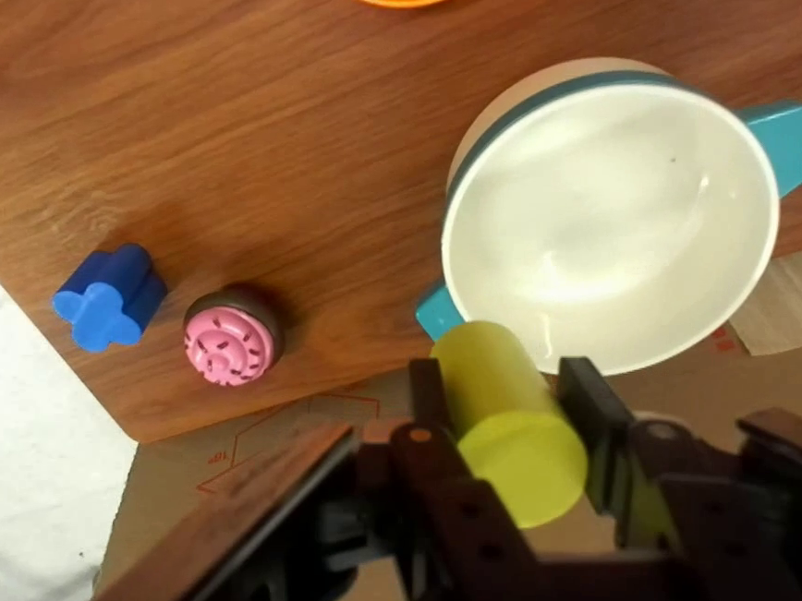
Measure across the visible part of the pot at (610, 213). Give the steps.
True size ≈ 12.5 cm
Edges: (446, 187), (771, 254)
Size in the image = √((771 - 446)² + (254 - 187)²) = 332 px
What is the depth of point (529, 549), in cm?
9.0
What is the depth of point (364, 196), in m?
0.324
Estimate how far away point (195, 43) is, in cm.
29.0
